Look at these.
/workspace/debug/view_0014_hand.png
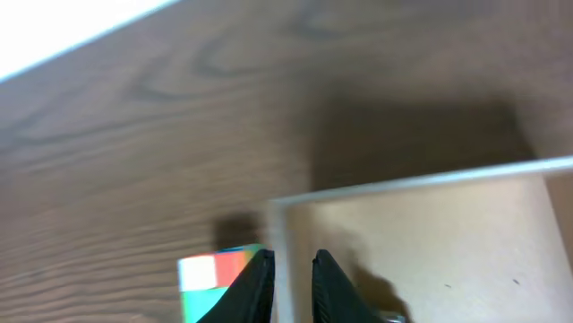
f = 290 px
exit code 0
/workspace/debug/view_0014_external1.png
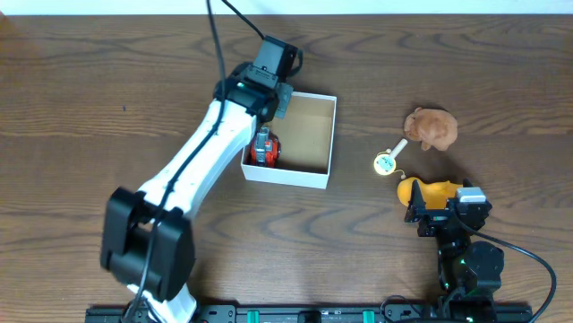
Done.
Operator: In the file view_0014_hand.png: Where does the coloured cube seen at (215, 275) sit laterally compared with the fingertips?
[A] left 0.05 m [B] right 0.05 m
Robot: A
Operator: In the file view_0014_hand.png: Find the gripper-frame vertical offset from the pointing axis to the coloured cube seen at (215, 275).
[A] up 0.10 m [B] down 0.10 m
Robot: B
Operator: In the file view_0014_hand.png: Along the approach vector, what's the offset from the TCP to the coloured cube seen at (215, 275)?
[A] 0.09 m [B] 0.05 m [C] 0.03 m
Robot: A
